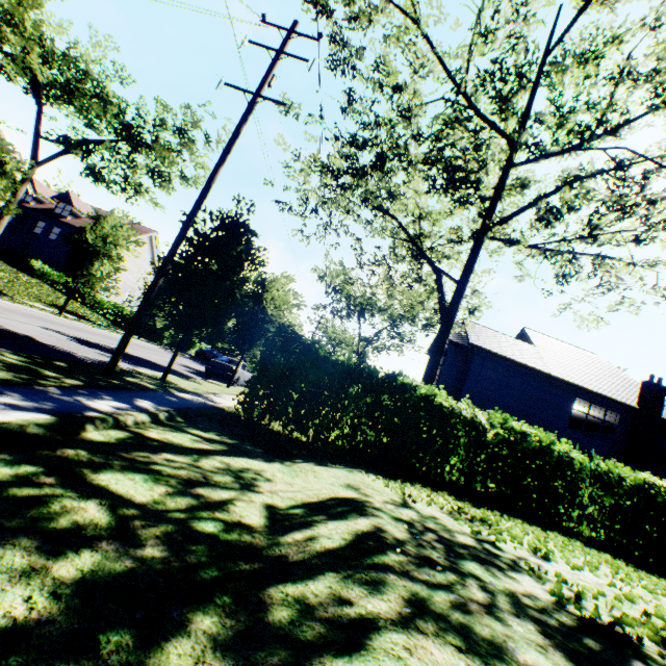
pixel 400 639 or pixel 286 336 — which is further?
pixel 286 336

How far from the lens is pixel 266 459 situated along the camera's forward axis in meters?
6.84

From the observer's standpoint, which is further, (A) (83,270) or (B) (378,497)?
(A) (83,270)

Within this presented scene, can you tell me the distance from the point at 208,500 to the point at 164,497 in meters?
0.51

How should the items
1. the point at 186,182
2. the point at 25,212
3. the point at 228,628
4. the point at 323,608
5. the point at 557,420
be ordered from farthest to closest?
1. the point at 25,212
2. the point at 186,182
3. the point at 557,420
4. the point at 323,608
5. the point at 228,628

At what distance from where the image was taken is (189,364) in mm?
24281

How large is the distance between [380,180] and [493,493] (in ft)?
41.8

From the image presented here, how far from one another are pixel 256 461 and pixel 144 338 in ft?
97.1

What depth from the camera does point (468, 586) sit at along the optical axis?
3293 millimetres

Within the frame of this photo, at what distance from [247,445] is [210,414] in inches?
97.4

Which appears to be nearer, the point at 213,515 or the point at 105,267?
the point at 213,515

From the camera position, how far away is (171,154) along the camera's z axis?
80.6 feet

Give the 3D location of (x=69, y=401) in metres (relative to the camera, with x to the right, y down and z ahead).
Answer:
(-4.22, 1.09, 5.33)

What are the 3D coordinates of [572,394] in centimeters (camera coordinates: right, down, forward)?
(1419, 366, 1970)

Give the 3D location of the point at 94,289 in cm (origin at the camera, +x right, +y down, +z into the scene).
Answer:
(-1457, -263, 2031)

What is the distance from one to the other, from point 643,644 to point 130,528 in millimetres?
4962

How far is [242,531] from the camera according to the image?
11.3ft

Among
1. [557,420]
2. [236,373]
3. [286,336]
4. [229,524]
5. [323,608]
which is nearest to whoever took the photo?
[323,608]

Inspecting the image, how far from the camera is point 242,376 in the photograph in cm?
2109

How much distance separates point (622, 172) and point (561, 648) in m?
10.5

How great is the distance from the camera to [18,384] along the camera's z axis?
5.11 metres

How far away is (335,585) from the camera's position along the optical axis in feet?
8.89

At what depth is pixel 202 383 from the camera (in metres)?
15.1
